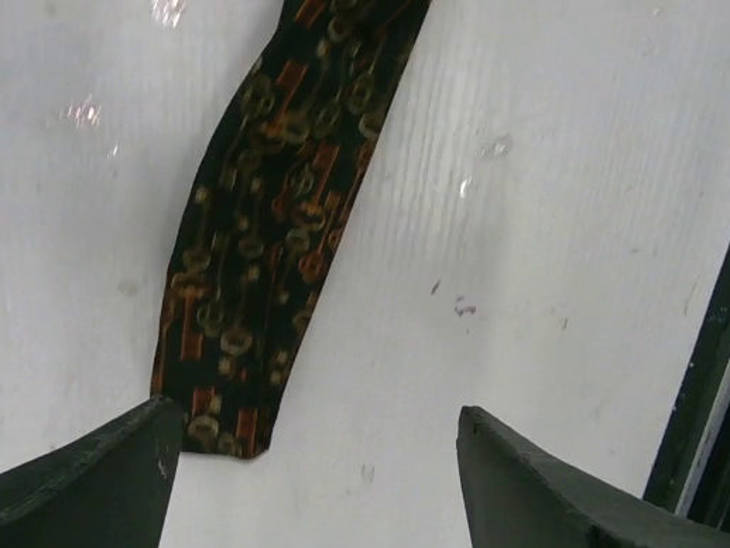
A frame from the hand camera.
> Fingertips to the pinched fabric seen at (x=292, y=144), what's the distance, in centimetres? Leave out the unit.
10.0
